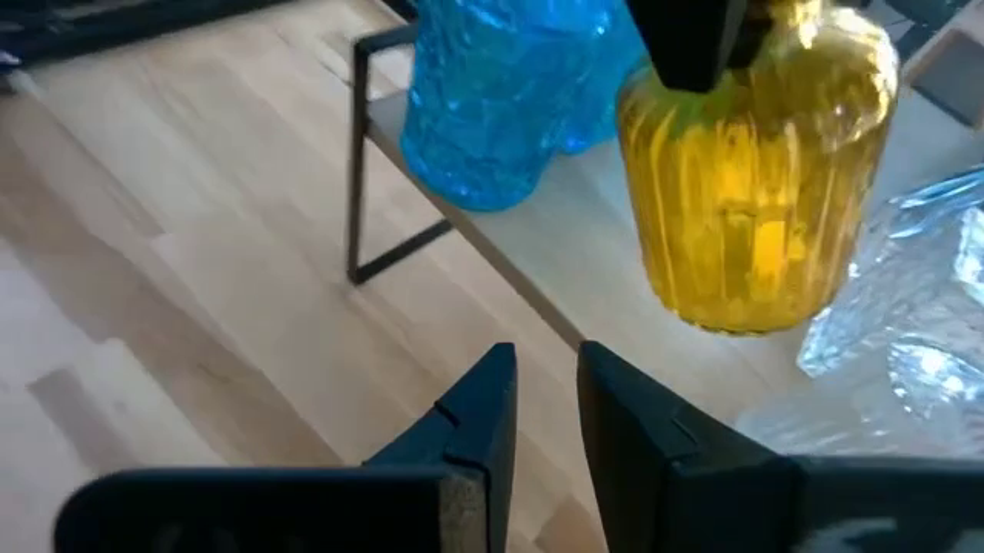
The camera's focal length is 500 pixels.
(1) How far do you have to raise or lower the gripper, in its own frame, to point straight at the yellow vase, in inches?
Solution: 1.7 in up
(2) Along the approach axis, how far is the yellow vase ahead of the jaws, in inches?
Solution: 0.4 in
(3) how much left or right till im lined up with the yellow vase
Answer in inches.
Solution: 1.6 in right
